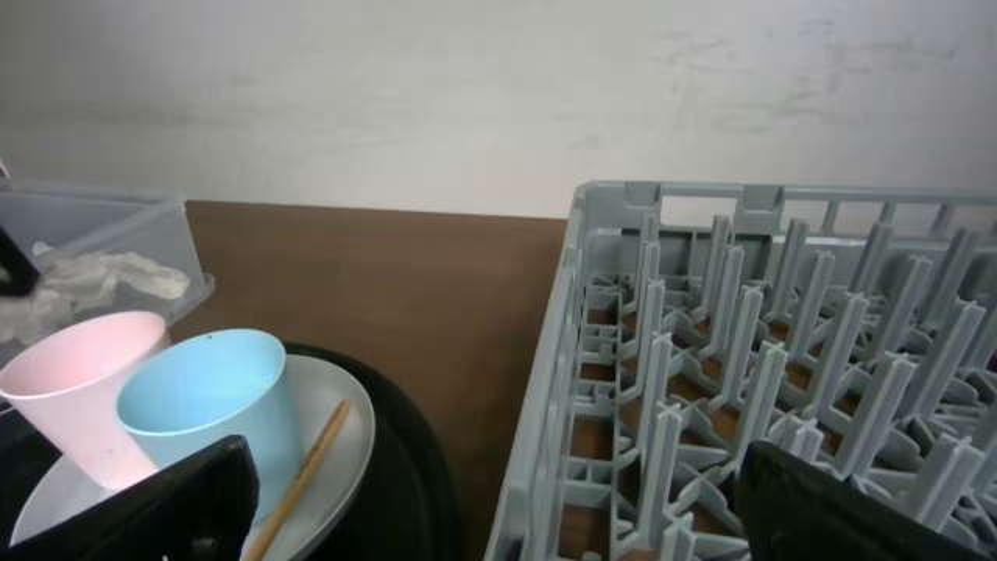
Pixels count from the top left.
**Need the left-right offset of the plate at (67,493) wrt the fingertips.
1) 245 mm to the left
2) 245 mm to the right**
1

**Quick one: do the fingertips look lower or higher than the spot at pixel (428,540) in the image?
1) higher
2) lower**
1

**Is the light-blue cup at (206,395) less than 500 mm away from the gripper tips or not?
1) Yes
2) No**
1

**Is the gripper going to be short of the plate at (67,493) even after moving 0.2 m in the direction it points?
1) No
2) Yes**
1

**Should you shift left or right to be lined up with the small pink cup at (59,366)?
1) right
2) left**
2

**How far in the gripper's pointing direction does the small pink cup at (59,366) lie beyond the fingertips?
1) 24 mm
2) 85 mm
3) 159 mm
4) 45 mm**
3

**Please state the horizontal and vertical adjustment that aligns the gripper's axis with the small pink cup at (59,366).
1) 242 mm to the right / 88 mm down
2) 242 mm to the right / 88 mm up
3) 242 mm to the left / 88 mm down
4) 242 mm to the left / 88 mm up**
3

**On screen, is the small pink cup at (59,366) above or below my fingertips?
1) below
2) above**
2

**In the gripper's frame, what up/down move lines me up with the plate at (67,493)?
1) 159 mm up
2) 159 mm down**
2

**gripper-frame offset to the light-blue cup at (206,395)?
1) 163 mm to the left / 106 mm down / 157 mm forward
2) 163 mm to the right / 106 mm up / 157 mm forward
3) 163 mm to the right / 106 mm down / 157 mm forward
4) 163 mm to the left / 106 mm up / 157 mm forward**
1

